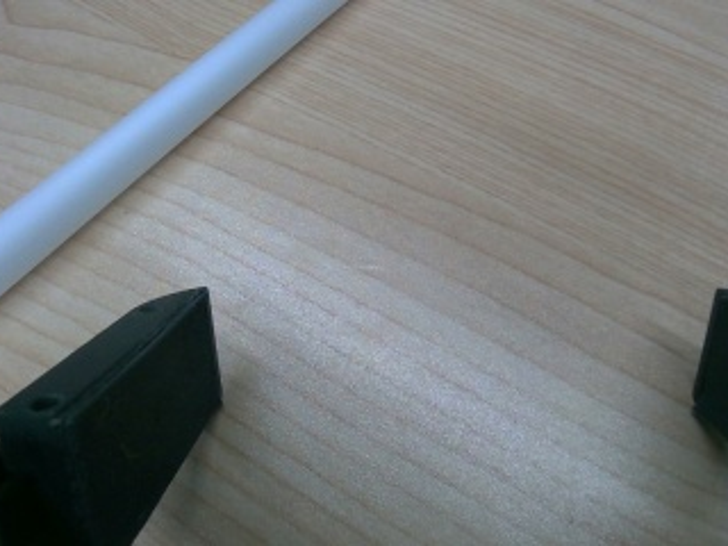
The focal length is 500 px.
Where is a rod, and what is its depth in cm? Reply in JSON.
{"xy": [121, 146], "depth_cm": 11.4}
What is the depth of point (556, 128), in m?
0.126
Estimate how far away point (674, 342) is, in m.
0.101
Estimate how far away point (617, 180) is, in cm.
11.9
